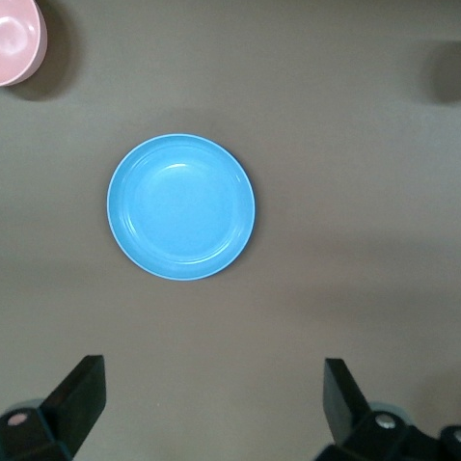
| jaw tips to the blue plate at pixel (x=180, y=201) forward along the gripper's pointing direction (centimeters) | 36.2 |
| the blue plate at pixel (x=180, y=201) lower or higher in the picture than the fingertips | higher |
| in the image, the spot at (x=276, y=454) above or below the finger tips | below |
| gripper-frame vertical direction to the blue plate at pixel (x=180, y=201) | up |
